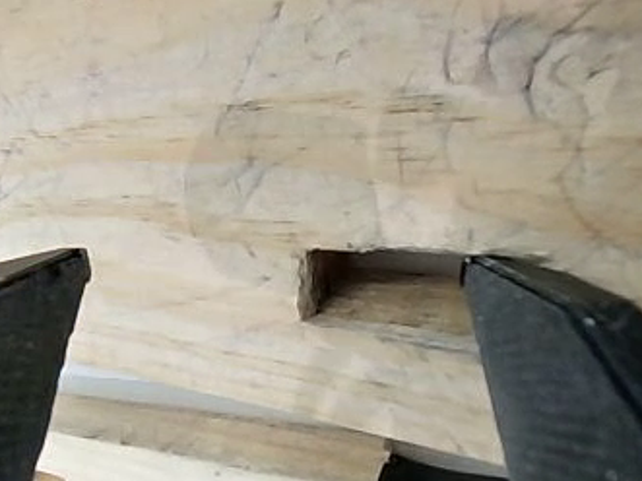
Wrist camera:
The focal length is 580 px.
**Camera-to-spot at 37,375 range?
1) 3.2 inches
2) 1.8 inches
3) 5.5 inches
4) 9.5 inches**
1)

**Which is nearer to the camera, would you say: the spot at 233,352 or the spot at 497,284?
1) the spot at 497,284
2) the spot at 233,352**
1)

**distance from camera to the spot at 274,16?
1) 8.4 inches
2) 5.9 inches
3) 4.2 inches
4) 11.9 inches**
3)

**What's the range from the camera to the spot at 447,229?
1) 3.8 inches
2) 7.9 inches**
1)

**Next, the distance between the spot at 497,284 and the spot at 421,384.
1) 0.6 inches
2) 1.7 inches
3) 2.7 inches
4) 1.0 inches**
4)

